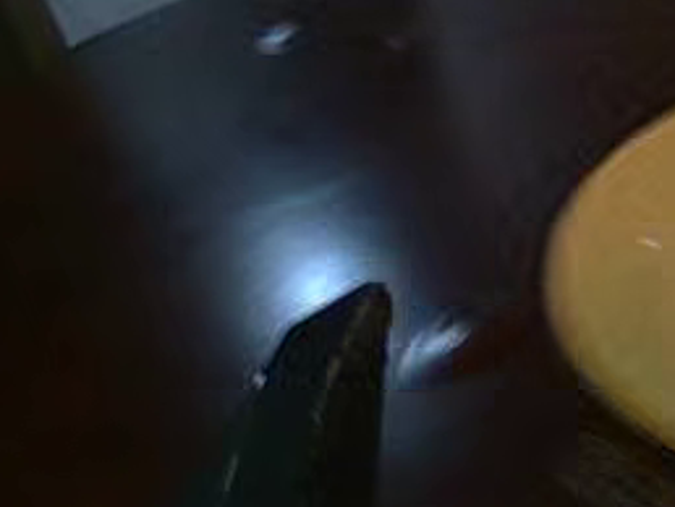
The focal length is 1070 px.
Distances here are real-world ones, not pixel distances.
Operator: From the spot at pixel x=344, y=476, how far is the spot at pixel x=616, y=66? Roughly is fine.
Robot: That's roughly 40 cm.
Operator: Which is at a greater distance from the camera, the spot at pixel x=616, y=66 or the spot at pixel x=650, y=236?
Robot: I think the spot at pixel x=616, y=66.
Operator: If I'm looking through this camera, how far away is the spot at pixel x=555, y=309? Roughly is fine.
Robot: I'd estimate 33 cm.
Operator: Is the spot at pixel x=344, y=476 more distant from the camera than 4.4 cm? Answer yes or no.
Robot: yes
Operator: I want to know how far the spot at pixel x=637, y=495 is from the camera. Roughly is fine.
Robot: Its depth is about 27 cm.
Operator: What is the Euclidean distance between the spot at pixel x=493, y=367 and the spot at pixel x=650, y=236? Roughly is fine.
Robot: Approximately 7 cm.
Operator: Camera-wise, the spot at pixel x=587, y=155 or the spot at pixel x=493, y=367, which is closer?
Robot: It looks like the spot at pixel x=493, y=367 is nearer.
Operator: How distant is the spot at pixel x=637, y=495 from the spot at pixel x=587, y=155? Roughly is fine.
Robot: 17 cm or so.
